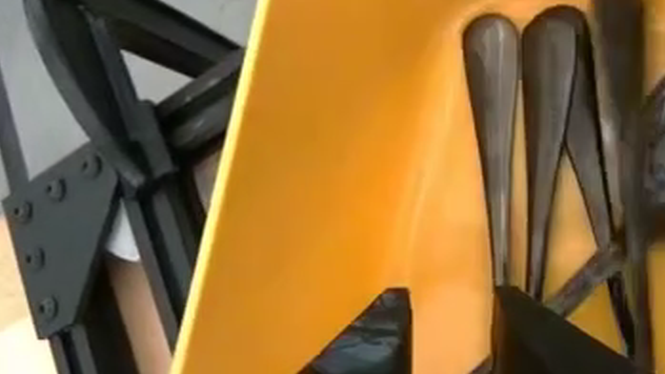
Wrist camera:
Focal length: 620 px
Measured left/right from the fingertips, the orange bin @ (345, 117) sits 2 cm to the left.
